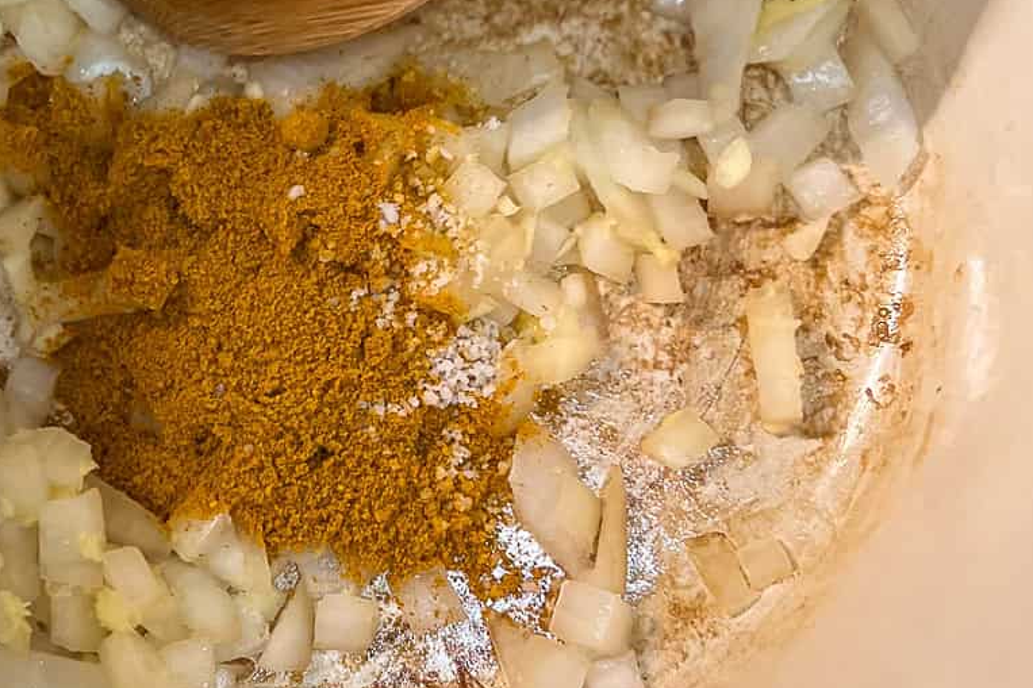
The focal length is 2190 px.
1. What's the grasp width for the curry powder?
Best guess: 74mm.
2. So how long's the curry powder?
Approximately 105mm.
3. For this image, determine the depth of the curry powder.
It's 328mm away.
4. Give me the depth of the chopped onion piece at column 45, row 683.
It's roughly 319mm from the lens.
